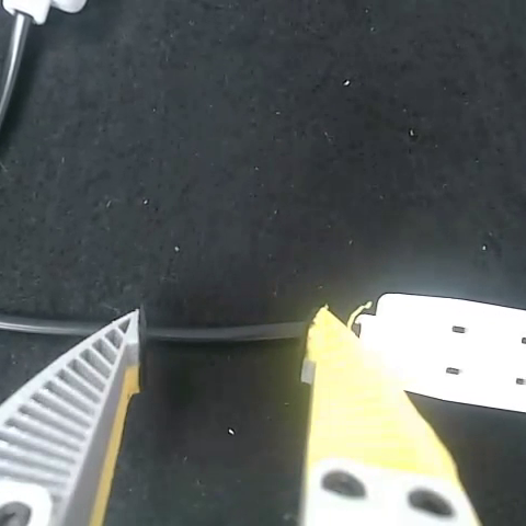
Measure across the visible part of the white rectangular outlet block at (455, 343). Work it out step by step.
Actual size: about 2.9 cm
Endpoints: (447, 399), (462, 300)
Apparent size = sqrt((462 - 447)^2 + (399 - 300)^2) = 100 px
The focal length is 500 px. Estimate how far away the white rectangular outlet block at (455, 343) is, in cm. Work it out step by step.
Depth = focal length * actual size / apparent size = 500 * 2.9 / 100 = 14.5 cm
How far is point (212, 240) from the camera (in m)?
0.154
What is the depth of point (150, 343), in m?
0.148
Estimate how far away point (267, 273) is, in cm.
15.7
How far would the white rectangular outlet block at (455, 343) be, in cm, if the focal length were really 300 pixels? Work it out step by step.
Depth = focal length * actual size / apparent size = 300 * 2.9 / 100 = 8.7 cm
